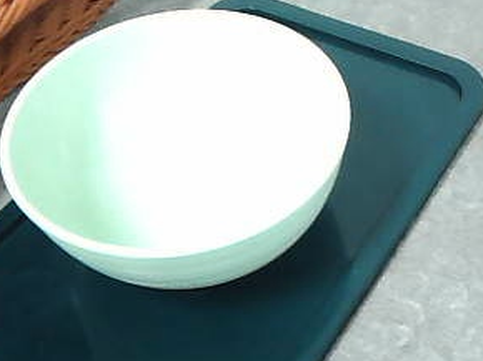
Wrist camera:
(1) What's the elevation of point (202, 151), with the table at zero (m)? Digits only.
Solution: 0.019
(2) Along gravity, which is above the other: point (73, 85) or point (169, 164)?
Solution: point (73, 85)
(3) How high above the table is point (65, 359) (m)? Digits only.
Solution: 0.000
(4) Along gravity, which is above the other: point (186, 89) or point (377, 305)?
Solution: point (186, 89)
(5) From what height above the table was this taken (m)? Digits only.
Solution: 0.265
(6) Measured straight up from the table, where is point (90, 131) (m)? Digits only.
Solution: 0.041
